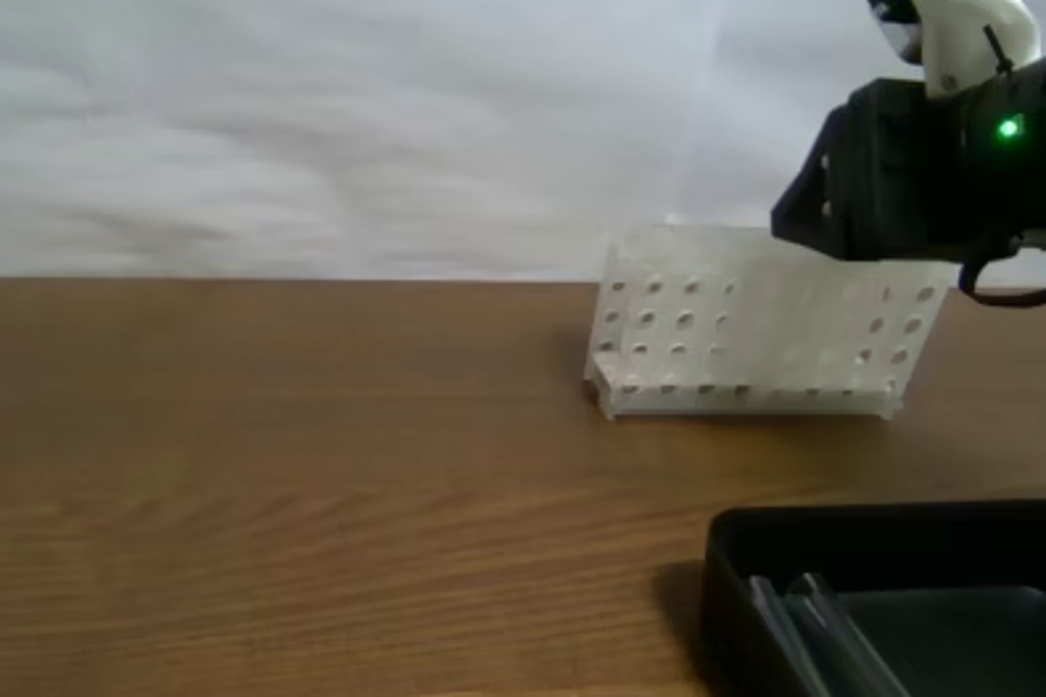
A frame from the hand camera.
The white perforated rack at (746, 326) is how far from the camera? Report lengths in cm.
The white perforated rack at (746, 326) sits about 46.1 cm away.

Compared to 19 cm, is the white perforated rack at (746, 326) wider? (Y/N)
N

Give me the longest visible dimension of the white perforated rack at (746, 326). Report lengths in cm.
It comes to about 18.9 cm.

